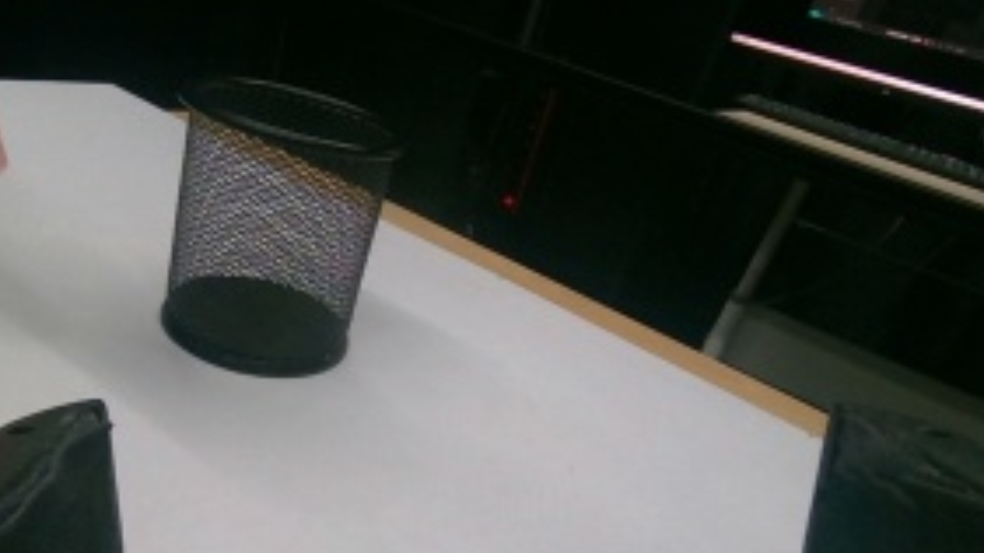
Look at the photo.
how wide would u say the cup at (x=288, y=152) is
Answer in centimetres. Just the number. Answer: 7.5
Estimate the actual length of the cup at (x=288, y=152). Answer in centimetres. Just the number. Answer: 12.6
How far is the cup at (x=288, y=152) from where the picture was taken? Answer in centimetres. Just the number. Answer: 26.6
